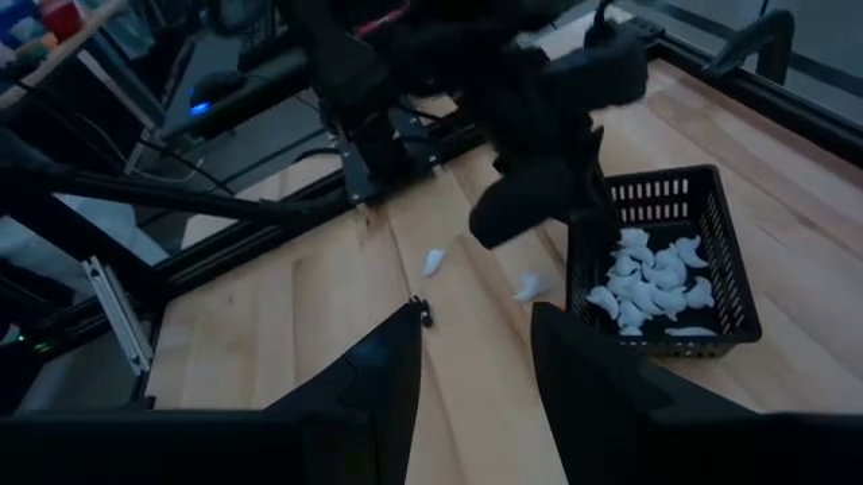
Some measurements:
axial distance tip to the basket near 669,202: 27cm.
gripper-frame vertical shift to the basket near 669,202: 4cm down.
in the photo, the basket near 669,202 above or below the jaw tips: Above.
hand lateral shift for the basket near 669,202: 19cm to the right.
